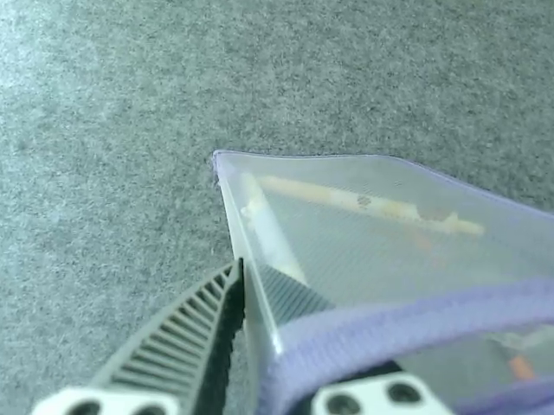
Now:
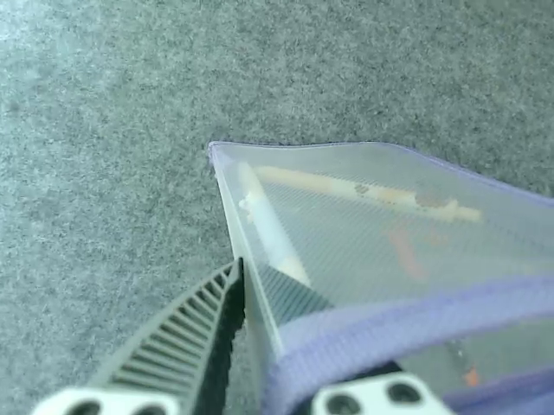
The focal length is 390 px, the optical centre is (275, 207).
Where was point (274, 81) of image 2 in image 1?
[266, 92]
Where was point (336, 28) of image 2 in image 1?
[317, 38]
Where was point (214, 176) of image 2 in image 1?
[218, 185]
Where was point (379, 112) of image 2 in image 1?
[372, 108]
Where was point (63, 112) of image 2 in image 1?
[69, 145]
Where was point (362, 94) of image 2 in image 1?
[352, 94]
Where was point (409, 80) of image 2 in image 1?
[395, 76]
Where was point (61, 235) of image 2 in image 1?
[74, 263]
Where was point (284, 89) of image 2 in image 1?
[276, 98]
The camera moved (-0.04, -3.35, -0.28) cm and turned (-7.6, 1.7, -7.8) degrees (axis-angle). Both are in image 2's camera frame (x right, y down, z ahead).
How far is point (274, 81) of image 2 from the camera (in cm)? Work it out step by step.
Same point in image 1: (266, 92)
Lens distortion: small
Corrected for the turn = (266, 92) rotated by (7.6, -1.7, 7.8) degrees = (274, 32)
Parallax in y = 32 − 81 = -49 px
Pixels from centre = 32 − 207 = -175 px
Depth = (focal length × move down − pixels from centre × move ahead) ÷ parallax = (390 × (-3.35) − (-175) × (-0.28)) ÷ (-49) = (-1306.5 − 49) ÷ (-49) = -1355.5 ÷ (-49) = 27.7 cm
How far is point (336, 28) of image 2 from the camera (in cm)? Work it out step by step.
Same point in image 1: (317, 38)
Lens distortion: small
Corrected for the turn = (317, 38) rotated by (7.6, -1.7, 7.8) degrees = (336, -19)
Parallax in y = -19 − 28 = -47 px
Pixels from centre = -19 − 207 = -226 px
Depth = (focal length × move down − pixels from centre × move ahead) ÷ parallax = (390 × (-3.35) − (-226) × (-0.28)) ÷ (-47) = (-1306.5 − 63.28) ÷ (-47) = -1369.78 ÷ (-47) = 29.1 cm
